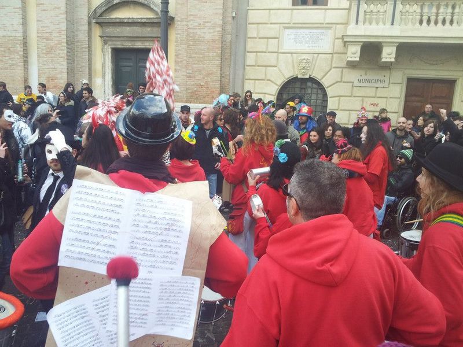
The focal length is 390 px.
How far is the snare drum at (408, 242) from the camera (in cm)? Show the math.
Endpoints: (409, 230), (409, 258)
Physical size: about 23.5 cm
Apparent size = 258 - 230 = 28 px
Distance = focal length * physical size / apparent size = 390 * 23.5 / 28 = 327.3 cm
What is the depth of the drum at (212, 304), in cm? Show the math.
Endpoints: (205, 285), (205, 323)
Physical size: about 29.8 cm
Apparent size = 323 - 285 = 38 px
Distance = focal length * physical size / apparent size = 390 * 29.8 / 38 = 305.8 cm
